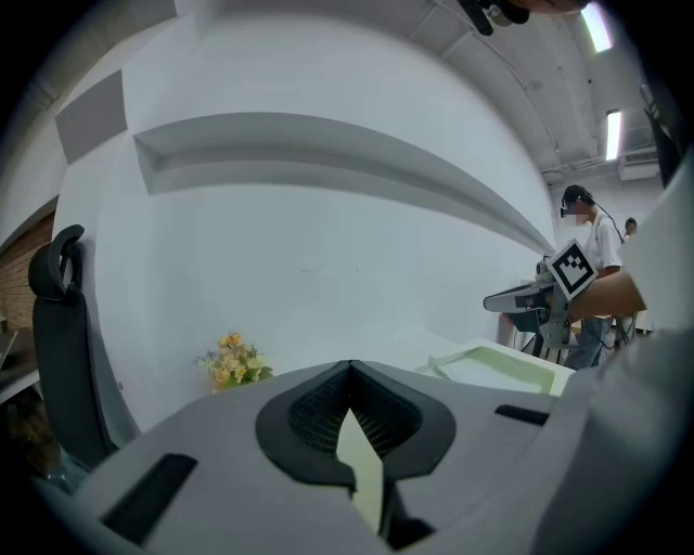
Can you tell how far point (x=271, y=180) is from the camera?
a: 46 cm
b: 20 cm
c: 30 cm
=> a
How much distance lies between point (x=271, y=180) and point (x=458, y=205), point to point?
a: 28 cm
b: 89 cm
c: 16 cm
d: 50 cm
=> b
Would you say point (x=467, y=318) is behind point (x=389, y=155), depth-wise, from the camera's view?
a: Yes
b: No
=> a
From the camera, how far is point (x=490, y=190)?
a: 120 cm
b: 63 cm
c: 33 cm
d: 230 cm
=> b
